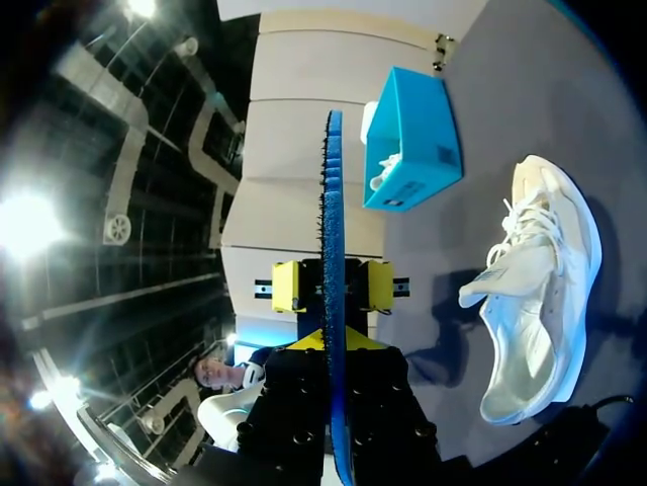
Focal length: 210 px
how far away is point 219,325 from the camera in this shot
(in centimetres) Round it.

499 centimetres

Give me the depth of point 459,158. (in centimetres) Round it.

36 centimetres

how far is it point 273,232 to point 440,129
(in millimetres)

1533 millimetres

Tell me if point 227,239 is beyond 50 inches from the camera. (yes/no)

Yes

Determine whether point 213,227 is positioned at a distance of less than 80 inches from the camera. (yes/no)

No

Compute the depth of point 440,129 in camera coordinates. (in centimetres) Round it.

36 centimetres

